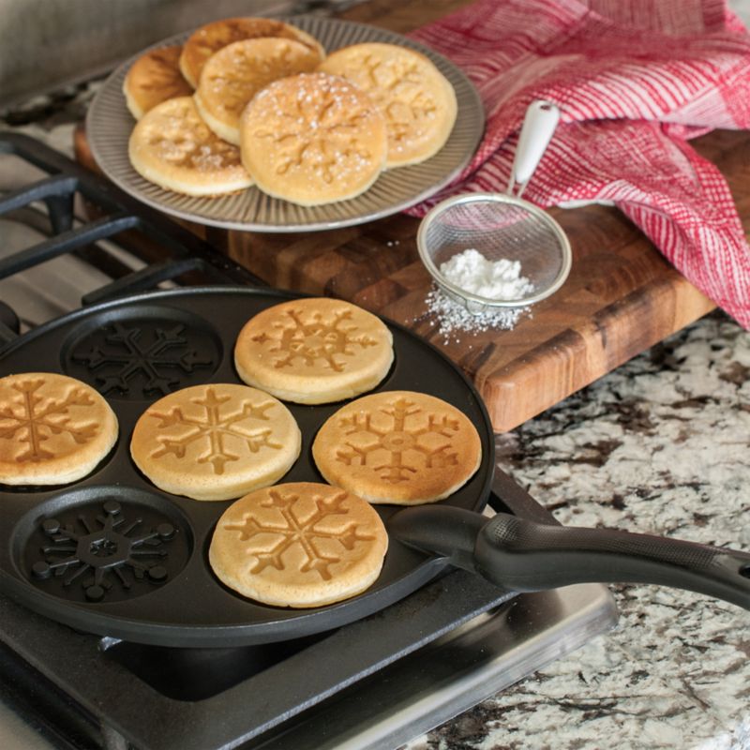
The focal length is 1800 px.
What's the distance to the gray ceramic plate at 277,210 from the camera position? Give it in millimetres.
953 millimetres
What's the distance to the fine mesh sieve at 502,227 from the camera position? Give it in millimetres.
970 millimetres
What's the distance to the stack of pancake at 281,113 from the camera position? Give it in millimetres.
957 millimetres
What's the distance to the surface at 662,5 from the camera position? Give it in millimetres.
1156 millimetres
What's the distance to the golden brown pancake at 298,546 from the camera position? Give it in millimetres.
755 millimetres
